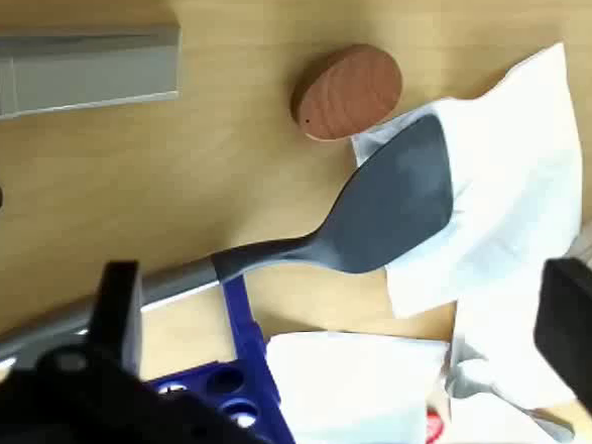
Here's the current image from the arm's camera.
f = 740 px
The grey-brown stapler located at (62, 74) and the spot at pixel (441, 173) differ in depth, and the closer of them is the grey-brown stapler located at (62, 74).
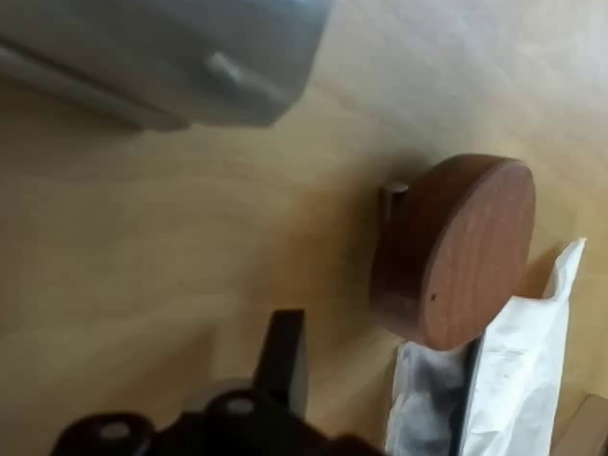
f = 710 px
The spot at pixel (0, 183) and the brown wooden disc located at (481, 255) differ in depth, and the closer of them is the spot at pixel (0, 183).
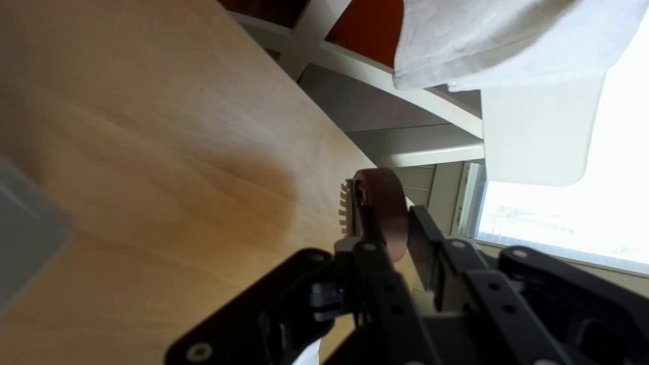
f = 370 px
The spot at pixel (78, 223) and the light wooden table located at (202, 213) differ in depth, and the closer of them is the spot at pixel (78, 223).
